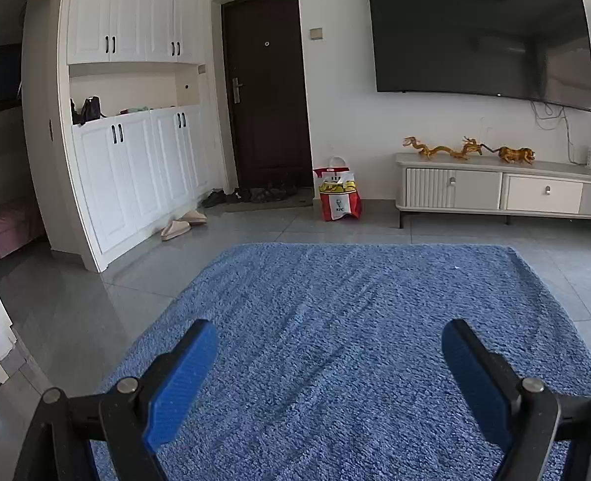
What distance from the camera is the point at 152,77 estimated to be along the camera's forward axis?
7.205ft

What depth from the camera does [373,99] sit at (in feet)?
5.724

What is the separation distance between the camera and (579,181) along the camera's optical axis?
1.205 meters

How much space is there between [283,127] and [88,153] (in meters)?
1.720

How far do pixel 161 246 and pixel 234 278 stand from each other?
5.581ft

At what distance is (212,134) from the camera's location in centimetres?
269.4

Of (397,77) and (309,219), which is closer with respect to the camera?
(397,77)

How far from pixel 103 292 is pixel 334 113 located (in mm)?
1840

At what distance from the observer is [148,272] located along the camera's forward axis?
1699mm

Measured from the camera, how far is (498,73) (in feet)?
4.416

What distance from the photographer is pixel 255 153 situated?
287.3 centimetres

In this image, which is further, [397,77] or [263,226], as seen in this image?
[263,226]

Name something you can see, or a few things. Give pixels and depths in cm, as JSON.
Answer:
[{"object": "wall-mounted television", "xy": [480, 36], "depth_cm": 128.4}, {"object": "blue rug", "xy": [359, 348], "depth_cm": 33.3}]

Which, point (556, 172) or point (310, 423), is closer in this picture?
point (310, 423)

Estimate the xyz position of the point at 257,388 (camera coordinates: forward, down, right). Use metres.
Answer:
(0.299, 0.158, -0.044)

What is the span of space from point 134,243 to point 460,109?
7.892 ft

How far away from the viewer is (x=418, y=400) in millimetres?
252

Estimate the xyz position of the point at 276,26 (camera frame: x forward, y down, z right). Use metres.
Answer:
(2.273, -1.932, -0.228)
